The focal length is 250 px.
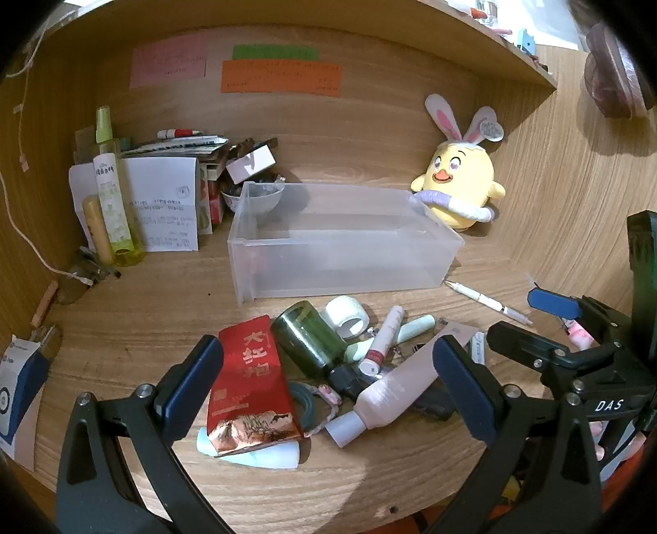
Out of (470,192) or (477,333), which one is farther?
(470,192)

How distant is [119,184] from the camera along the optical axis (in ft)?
0.721

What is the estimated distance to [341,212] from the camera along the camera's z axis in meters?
0.389

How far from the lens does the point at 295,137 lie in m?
0.410

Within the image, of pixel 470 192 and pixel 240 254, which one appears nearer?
pixel 240 254

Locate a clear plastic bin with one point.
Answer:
[345,242]

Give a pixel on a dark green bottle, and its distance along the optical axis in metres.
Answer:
(308, 337), 0.183 metres

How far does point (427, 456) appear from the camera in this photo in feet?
0.469

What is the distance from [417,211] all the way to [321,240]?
7.96 inches

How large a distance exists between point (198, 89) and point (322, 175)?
0.290m

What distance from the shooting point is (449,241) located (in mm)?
264

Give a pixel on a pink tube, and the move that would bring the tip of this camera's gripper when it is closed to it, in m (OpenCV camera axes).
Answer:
(390, 394), offset (0.046, 0.059, 0.033)

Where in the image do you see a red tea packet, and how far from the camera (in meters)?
(251, 382), 0.153 meters

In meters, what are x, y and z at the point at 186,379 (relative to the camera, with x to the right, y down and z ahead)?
(-0.050, 0.039, 0.072)

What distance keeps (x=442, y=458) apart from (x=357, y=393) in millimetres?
92

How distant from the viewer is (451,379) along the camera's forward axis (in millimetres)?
83

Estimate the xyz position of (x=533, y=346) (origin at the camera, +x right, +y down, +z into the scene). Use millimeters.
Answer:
(110, 42, 98)

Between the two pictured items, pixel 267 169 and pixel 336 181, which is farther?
pixel 336 181

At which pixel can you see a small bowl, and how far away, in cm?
(257,201), 35.2 cm

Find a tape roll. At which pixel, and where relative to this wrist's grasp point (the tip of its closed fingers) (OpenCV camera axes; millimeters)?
(347,316), offset (17, 8, 83)

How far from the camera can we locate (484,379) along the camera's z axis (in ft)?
0.222

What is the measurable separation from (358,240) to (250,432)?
0.607ft

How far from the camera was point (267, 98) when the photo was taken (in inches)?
13.86
